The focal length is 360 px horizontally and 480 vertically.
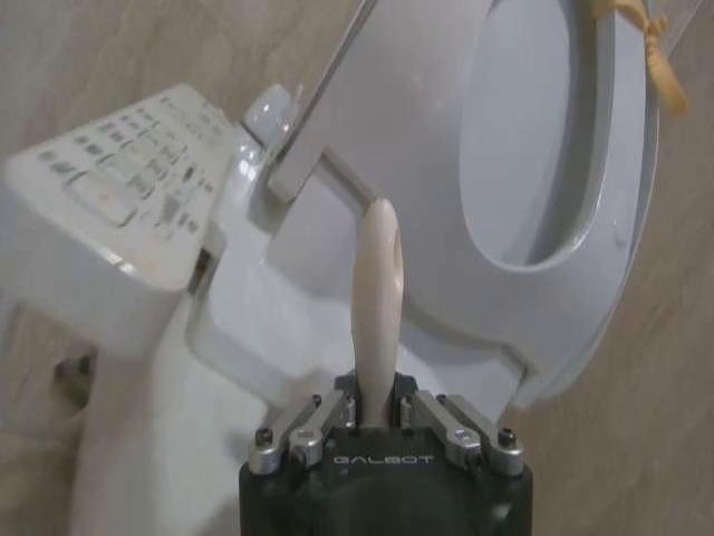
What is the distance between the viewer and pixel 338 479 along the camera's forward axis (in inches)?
4.31

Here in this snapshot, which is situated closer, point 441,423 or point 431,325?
point 441,423

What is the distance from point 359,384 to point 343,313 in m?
0.190

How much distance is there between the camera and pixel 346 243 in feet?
1.103

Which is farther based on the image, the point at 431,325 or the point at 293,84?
the point at 293,84

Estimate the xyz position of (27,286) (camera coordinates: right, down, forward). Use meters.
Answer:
(-0.119, 0.004, 0.129)

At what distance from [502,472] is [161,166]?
212 millimetres

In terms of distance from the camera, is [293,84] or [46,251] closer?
[46,251]

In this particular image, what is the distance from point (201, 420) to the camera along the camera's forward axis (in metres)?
0.245

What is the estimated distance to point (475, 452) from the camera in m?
0.113

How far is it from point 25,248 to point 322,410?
4.48 inches

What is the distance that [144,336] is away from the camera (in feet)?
0.485

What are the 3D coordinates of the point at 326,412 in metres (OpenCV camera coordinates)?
(-0.012, 0.039, 0.136)

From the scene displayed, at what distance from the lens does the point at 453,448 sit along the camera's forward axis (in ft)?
0.378

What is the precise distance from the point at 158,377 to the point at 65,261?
13.0 cm

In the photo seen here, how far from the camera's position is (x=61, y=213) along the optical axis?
0.432ft

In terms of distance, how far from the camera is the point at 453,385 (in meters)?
0.420
